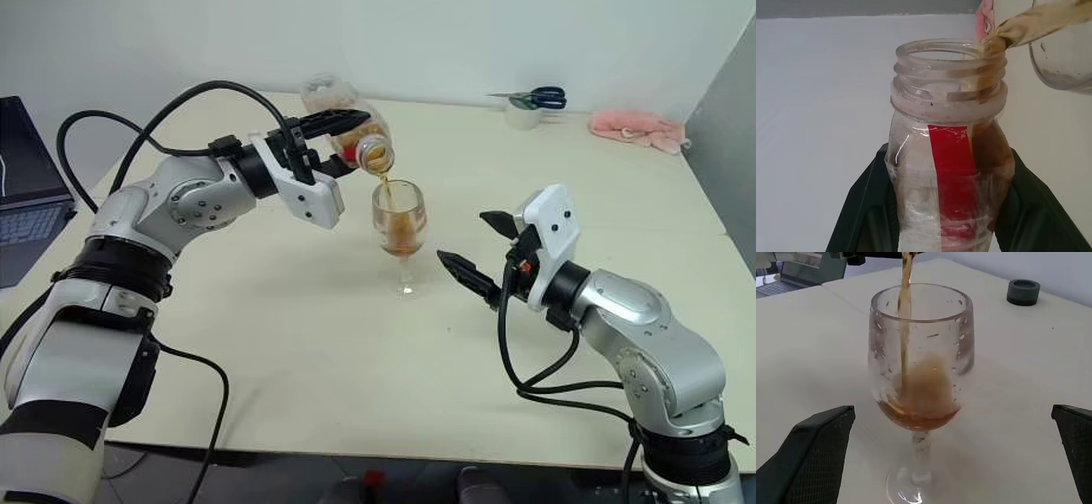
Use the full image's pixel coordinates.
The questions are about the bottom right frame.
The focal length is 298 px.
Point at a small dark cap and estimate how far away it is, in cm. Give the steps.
Pixel: (1023, 292)
Edges: (1007, 290), (1038, 295)
Size in pixels = sqrt((1038 - 1007)^2 + (295 - 290)^2) = 31 px
Real size: about 6.5 cm
Distance = focal length * real size / size in pixels = 298 * 6.5 / 31 = 62.5 cm
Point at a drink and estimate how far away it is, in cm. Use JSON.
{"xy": [917, 405], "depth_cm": 18.8}
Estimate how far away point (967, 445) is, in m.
0.328
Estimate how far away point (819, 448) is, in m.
0.072
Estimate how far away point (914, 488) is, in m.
0.282
